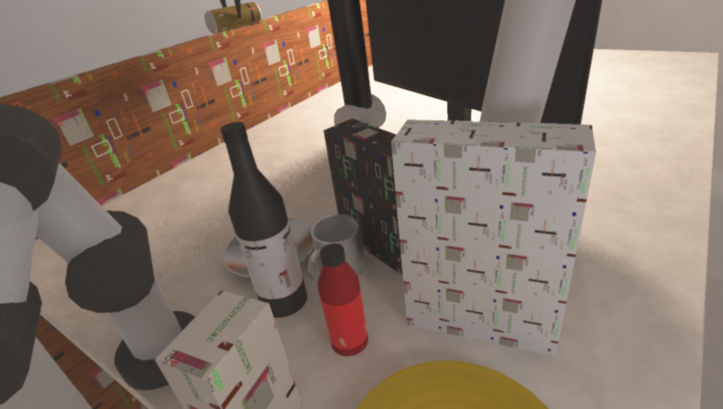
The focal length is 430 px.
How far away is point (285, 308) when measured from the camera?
0.651 m

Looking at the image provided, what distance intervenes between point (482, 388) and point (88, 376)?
1068 millimetres

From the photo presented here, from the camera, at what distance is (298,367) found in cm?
57.8

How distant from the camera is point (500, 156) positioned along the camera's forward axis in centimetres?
42.5

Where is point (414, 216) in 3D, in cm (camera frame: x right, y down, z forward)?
(6.3, 1.5, 50.5)

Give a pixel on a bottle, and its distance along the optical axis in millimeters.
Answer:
[342,302], 529 millimeters

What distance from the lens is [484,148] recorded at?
0.427 metres

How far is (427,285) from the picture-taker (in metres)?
0.559

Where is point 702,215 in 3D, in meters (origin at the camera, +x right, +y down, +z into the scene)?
(0.596, 0.019, 0.746)

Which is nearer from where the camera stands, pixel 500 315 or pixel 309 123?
pixel 500 315

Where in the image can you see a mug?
(337, 233)

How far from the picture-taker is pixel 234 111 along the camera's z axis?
1.292m

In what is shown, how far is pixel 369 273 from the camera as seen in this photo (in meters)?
0.719

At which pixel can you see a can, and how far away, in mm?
[231,18], 1040 mm

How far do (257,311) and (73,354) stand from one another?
922 mm

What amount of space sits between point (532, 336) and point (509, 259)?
12.7 cm

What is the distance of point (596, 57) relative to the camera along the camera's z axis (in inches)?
61.11

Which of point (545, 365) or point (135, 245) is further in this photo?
point (545, 365)

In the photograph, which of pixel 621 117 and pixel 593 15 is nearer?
pixel 593 15

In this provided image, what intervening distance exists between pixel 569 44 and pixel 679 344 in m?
0.477

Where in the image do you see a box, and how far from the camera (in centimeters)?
(230,359), 39.3 centimeters
